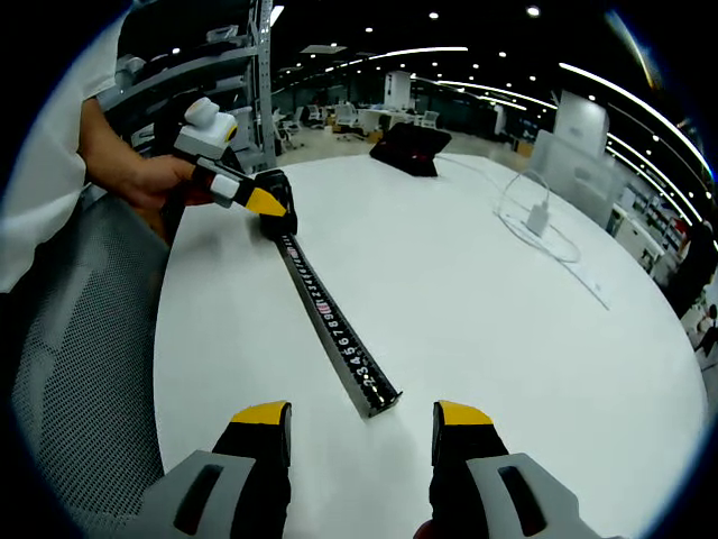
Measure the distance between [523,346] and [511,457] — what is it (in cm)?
18.8

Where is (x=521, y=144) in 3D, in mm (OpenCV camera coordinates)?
(3660, -3236, 3834)

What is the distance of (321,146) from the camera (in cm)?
325.0

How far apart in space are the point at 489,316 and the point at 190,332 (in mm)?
310

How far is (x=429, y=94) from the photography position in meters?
4.055

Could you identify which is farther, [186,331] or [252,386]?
[186,331]

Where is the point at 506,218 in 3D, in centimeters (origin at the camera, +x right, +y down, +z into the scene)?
(29.0, -13.3, 40.0)

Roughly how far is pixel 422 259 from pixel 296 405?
0.215 metres

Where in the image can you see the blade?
[376,402]

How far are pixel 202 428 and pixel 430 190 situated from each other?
52.8 centimetres

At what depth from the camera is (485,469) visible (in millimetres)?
48

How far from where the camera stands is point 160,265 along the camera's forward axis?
0.918 ft

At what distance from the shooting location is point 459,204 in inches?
16.45

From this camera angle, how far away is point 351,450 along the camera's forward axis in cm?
13.4

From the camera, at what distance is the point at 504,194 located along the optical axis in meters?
0.504

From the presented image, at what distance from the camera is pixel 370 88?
4291mm

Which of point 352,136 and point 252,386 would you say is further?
point 352,136

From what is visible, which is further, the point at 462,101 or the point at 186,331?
the point at 462,101
